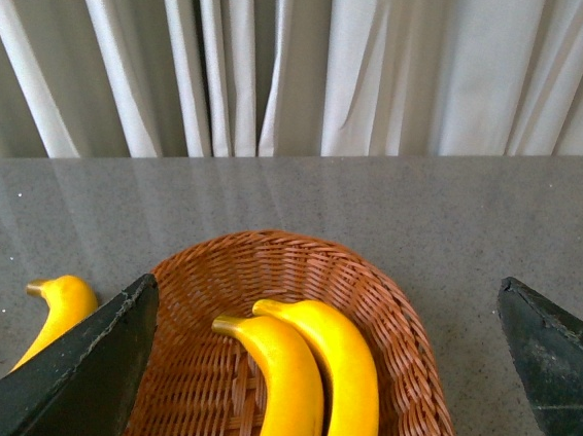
The along-axis distance from the fingertips to the banana basket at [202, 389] works out to 12 cm.
Lining up the fingers on the banana basket means moving them 8 cm to the left and 22 cm down.
